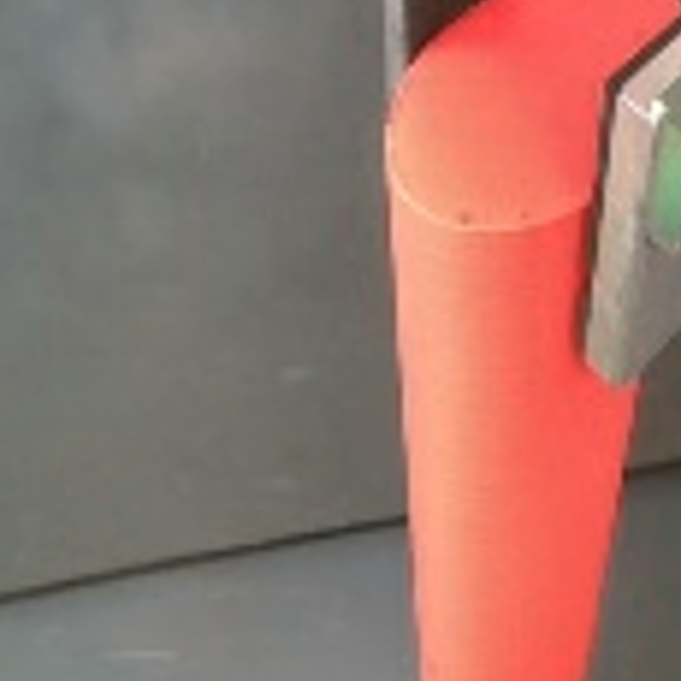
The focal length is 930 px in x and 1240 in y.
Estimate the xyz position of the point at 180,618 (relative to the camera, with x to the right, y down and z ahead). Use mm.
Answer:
(-63, 85, 382)

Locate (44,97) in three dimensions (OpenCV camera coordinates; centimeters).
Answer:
(-10.5, -6.5, 35.7)

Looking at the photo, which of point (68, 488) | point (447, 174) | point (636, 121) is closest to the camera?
point (636, 121)

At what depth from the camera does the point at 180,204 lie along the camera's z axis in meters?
0.359

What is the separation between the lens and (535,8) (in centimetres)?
15.1

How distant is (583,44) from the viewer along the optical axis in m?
0.146

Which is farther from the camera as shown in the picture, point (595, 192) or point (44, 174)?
point (44, 174)

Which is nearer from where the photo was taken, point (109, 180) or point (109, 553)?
point (109, 180)

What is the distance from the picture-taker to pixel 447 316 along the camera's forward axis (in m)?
0.139

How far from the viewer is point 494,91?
0.141 metres

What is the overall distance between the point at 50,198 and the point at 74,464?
0.258 feet

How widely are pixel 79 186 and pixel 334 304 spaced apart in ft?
0.323

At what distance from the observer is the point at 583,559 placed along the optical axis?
0.606ft

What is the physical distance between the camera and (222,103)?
0.351m

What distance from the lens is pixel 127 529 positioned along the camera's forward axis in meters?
0.385

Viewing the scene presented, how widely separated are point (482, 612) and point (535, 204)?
0.082 m

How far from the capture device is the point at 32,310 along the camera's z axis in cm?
37.1

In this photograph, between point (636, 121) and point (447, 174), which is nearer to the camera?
point (636, 121)

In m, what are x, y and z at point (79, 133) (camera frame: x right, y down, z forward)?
(-0.093, -0.056, 0.358)

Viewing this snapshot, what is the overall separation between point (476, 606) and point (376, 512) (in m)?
0.188

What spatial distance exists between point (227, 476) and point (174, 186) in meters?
0.087

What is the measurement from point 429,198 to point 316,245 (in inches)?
8.89

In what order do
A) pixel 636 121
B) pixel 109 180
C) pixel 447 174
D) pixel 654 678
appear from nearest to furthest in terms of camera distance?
pixel 636 121
pixel 447 174
pixel 654 678
pixel 109 180
